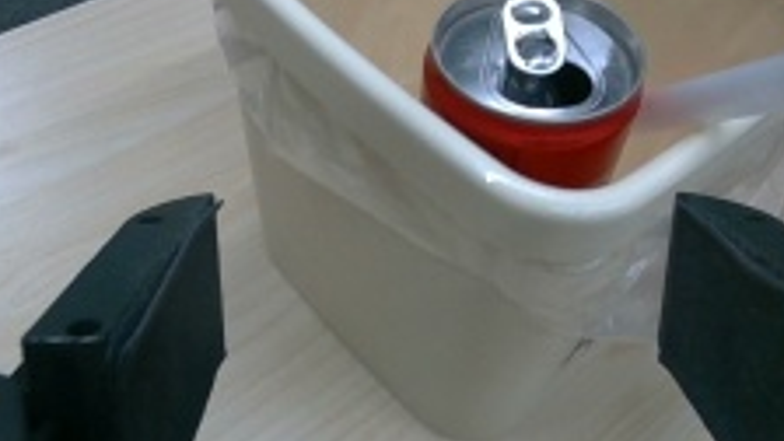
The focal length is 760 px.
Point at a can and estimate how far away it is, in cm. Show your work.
Location: (533, 54)
Opposite edges: (432, 35), (633, 116)
Apparent span = sqrt((633 - 432)^2 + (116 - 35)^2) = 217 px
Actual span ≈ 5.3 cm
Distance = focal length * actual span / apparent span = 760 * 5.3 / 217 = 18.6 cm
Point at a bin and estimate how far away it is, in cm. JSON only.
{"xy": [474, 274], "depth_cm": 19.9}
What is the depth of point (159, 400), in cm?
7.9
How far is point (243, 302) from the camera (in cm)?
31.5
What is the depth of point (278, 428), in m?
0.28
